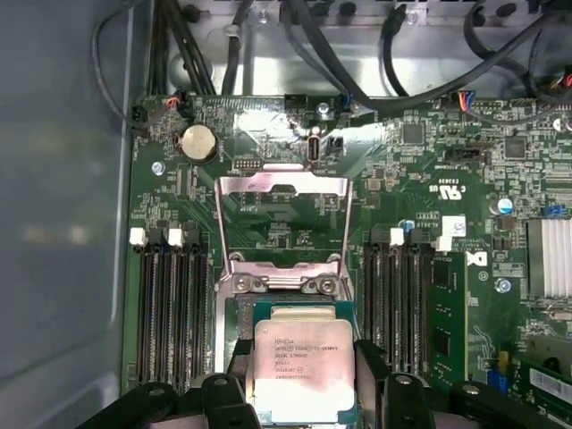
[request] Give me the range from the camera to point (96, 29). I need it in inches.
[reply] It's 6.6in away.
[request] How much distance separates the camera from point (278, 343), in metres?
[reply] Estimated at 0.154m.
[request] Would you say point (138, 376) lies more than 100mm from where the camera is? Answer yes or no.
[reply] yes
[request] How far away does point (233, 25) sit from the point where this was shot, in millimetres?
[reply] Maybe 220mm.
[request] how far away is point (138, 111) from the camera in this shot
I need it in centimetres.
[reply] 19.8cm.
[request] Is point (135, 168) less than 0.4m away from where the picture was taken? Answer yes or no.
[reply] yes
